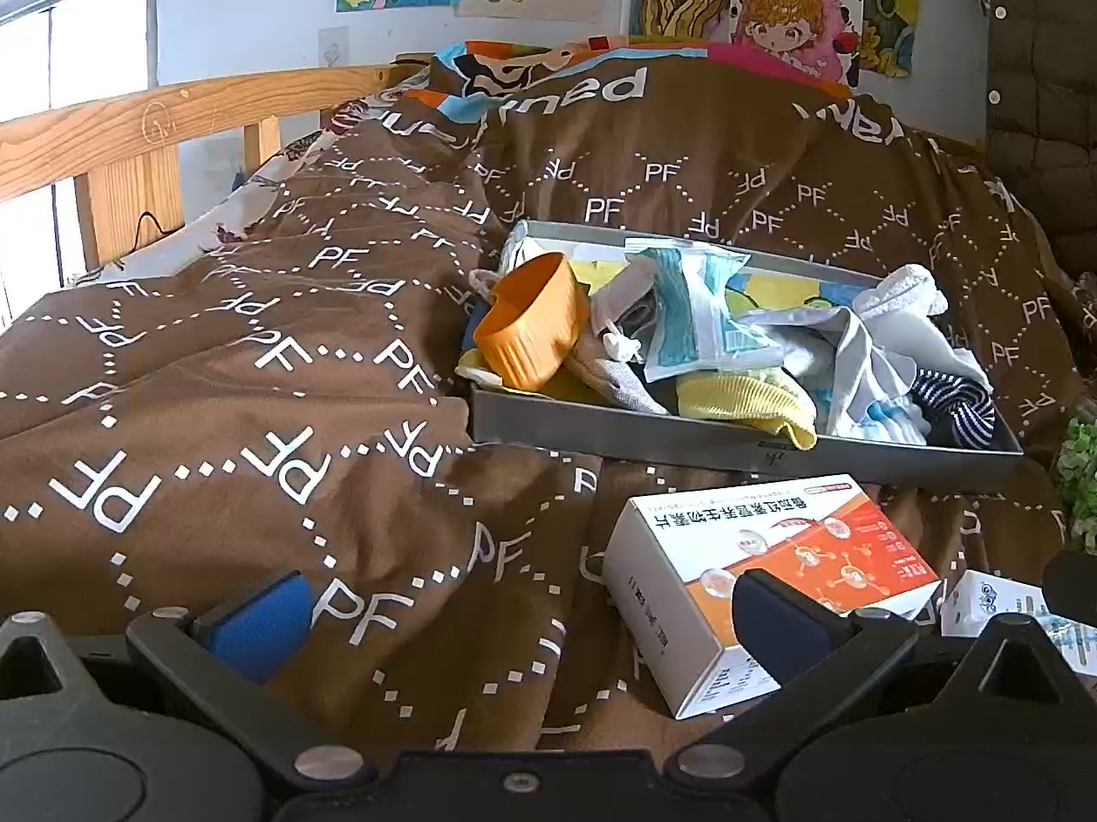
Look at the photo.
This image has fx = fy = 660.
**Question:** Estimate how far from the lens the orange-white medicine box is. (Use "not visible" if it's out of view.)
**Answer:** Approximately 23.8 cm

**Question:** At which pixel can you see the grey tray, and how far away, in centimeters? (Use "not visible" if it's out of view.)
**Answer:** 689,438, 33.4 cm

